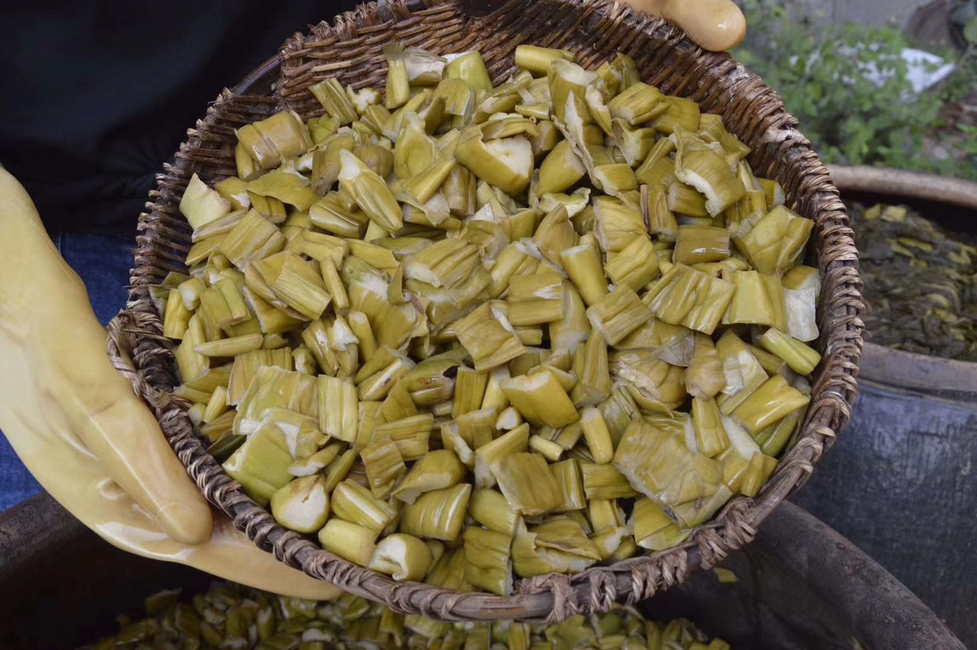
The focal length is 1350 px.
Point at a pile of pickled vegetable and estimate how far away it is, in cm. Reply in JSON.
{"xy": [493, 319], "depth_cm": 61.3}
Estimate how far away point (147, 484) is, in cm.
58.5
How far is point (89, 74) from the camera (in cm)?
72.9
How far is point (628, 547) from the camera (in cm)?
57.8
